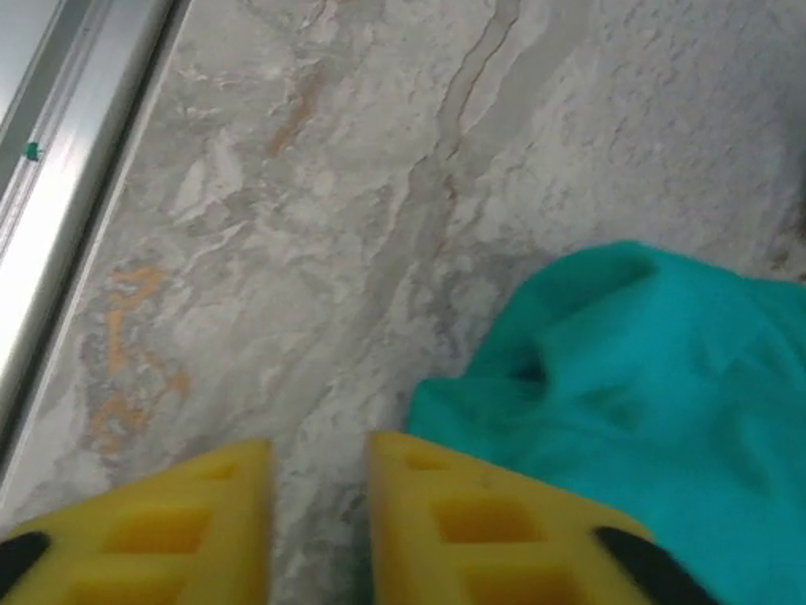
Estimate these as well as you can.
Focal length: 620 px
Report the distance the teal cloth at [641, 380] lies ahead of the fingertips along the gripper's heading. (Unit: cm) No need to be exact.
Still 2cm.
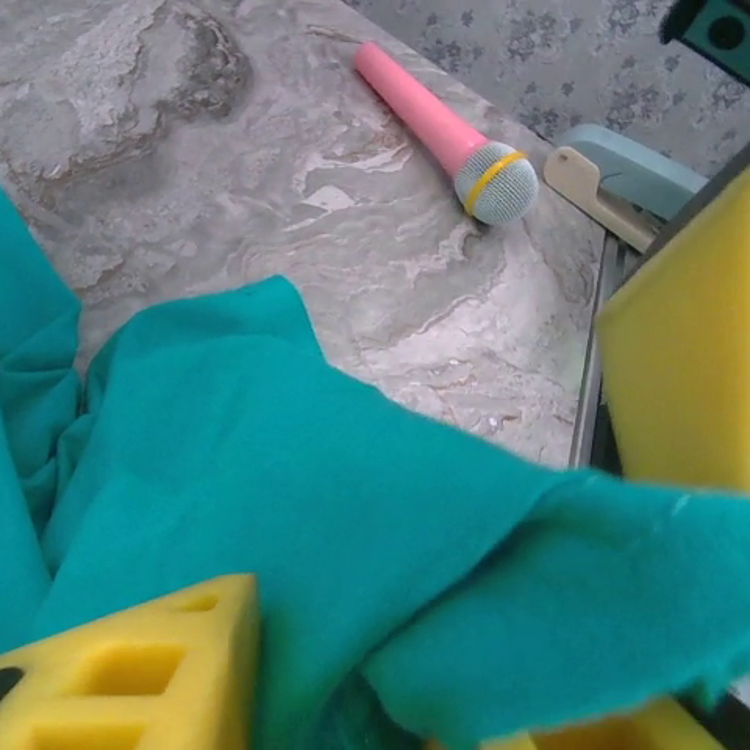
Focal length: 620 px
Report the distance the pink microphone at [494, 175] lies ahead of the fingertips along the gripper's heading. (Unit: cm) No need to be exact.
Still 35cm.
